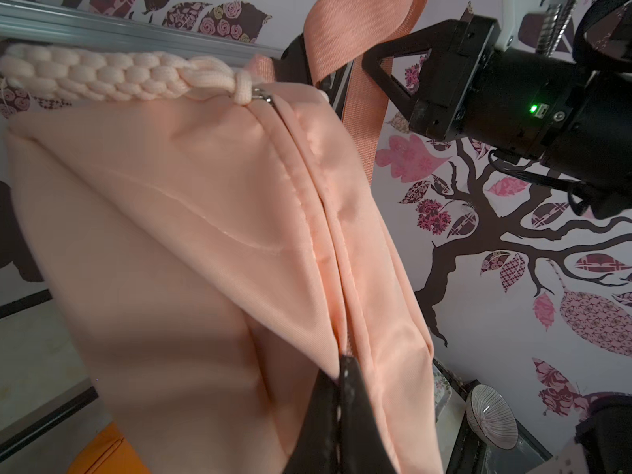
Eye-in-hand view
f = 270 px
Seen from the camera, of the spot at pixel [164, 206] and the spot at pixel [605, 180] the further one is the spot at pixel [605, 180].
The estimated depth of the spot at pixel [453, 150] from the camera is 56.4 centimeters.
The nearer to the camera, of the spot at pixel [53, 404] and the spot at pixel [134, 106], is the spot at pixel [134, 106].
The spot at pixel [605, 180] and the spot at pixel [164, 206] sit about 23.1 centimeters from each other.
The range from the camera to the spot at pixel [265, 38] is 51.1 centimeters.
